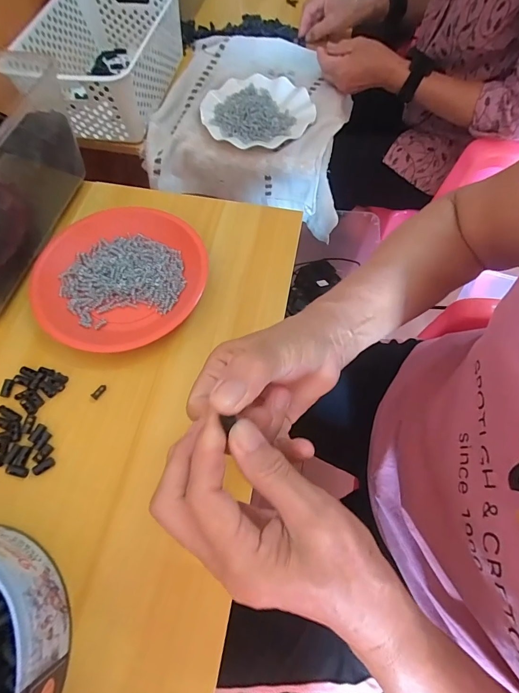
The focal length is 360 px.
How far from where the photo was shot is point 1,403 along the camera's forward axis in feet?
1.18

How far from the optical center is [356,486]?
52.5cm

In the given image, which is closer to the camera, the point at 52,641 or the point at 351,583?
the point at 351,583

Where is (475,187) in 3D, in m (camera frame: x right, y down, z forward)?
(0.200, -0.148, 0.331)

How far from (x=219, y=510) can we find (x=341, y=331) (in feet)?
0.51

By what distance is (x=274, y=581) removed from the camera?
16.9 centimetres

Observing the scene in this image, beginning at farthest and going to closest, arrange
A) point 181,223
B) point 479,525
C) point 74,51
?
point 74,51 → point 181,223 → point 479,525

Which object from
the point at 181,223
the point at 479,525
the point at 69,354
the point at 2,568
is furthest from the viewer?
the point at 181,223

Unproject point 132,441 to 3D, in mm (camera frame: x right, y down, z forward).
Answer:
(-129, 94, 364)

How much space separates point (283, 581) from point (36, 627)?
7.84 inches

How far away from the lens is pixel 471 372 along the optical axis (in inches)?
9.92

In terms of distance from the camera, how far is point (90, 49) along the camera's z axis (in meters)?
0.67

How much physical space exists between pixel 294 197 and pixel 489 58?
0.36 meters

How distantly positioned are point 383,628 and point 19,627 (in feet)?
0.74

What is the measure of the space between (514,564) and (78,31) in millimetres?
949

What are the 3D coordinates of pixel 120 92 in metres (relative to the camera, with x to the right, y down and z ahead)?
(-0.204, -0.371, 0.506)

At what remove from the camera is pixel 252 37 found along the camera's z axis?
2.192ft

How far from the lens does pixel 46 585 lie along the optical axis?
0.28 metres

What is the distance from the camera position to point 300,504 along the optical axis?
7.17 inches

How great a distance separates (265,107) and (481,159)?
36.0 cm

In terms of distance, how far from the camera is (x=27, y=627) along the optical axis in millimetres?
243

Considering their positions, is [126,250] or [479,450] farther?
[126,250]

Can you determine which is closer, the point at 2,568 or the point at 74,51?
the point at 2,568
